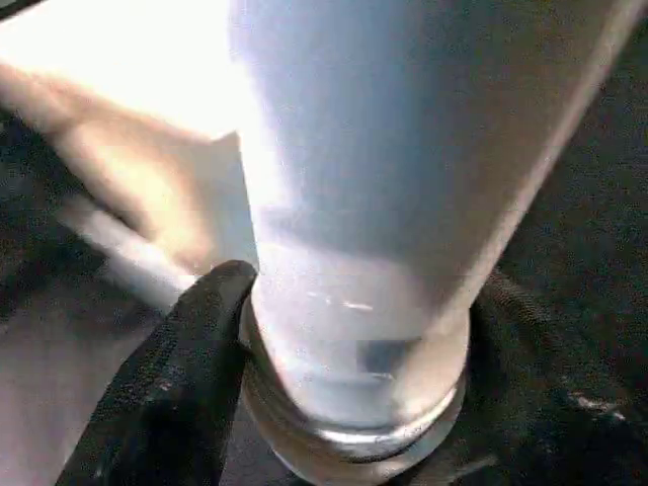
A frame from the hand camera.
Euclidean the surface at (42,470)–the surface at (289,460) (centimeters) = 12.7
